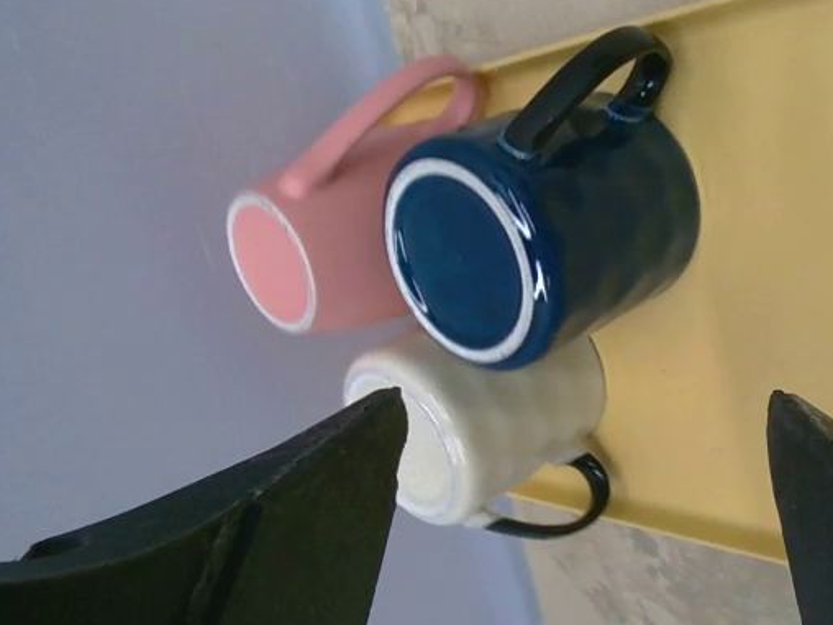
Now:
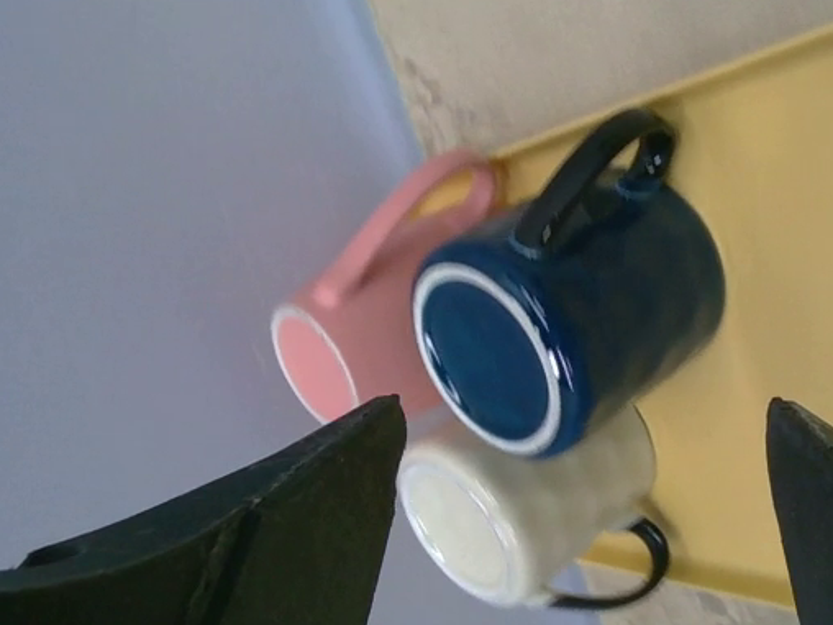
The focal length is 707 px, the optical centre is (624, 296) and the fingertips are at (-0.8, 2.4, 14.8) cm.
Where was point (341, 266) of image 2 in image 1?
[312, 157]
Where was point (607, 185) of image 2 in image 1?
[594, 107]
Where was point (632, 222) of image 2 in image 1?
[618, 144]
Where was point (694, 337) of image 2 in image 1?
[665, 268]
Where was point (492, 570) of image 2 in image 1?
[435, 486]
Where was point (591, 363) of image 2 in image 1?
[567, 274]
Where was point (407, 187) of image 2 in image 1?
[387, 88]
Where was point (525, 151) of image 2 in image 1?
[511, 67]
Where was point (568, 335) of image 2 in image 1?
[549, 244]
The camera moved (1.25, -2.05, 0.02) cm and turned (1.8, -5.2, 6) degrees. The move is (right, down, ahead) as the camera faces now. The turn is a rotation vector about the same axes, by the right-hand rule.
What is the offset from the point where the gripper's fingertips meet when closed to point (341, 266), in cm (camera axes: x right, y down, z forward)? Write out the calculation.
In image 1: (312, 157)
Lens distortion: small
Without the rotation = (312, 157) rotated by (-1.8, 5.2, -6) degrees = (376, 213)
Disparity in y = 213 - 266 = -53 px
Pixels from centre = 213 - 296 = -83 px
Depth = (focal length × move down - pixels from centre × move ahead) / disparity = (707 × (-2.05) - (-83) × 0.02) / (-53) = (-1449.35 - (-1.66)) / (-53) = -1447.69 / (-53) = 27.3 cm
Right of the camera = (x - centre x) × depth / focal length = (341 - 624) × 27.3 / 707 = -10.9 cm
Down from the camera = (y - centre y) × depth / focal length = (266 - 296) × 27.3 / 707 = -1.2 cm
From the fingertips = (right, down, depth) - fingertips = (-10.9, -1.2, 27.3) - (-0.8, 2.4, 14.8) = (-10.1, -3.6, 12.5) cm
Between the fingers? no
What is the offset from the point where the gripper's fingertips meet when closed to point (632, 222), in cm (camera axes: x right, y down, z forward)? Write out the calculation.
In image 1: (618, 144)
Lens distortion: small
Without the rotation = (618, 144) rotated by (-1.8, 5.2, -6) degrees = (667, 165)
Disparity in y = 165 - 222 = -57 px
Pixels from centre = 165 - 296 = -131 px
Depth = (focal length × move down - pixels from centre × move ahead) / disparity = (707 × (-2.05) - (-131) × 0.02) / (-57) = (-1449.35 - (-2.62)) / (-57) = -1446.73 / (-57) = 25.4 cm
Right of the camera = (x - centre x) × depth / focal length = (632 - 624) × 25.4 / 707 = 0.3 cm
Down from the camera = (y - centre y) × depth / focal length = (222 - 296) × 25.4 / 707 = -2.7 cm
From the fingertips = (right, down, depth) - fingertips = (0.3, -2.7, 25.4) - (-0.8, 2.4, 14.8) = (1.1, -5.1, 10.6) cm
Between the fingers? no
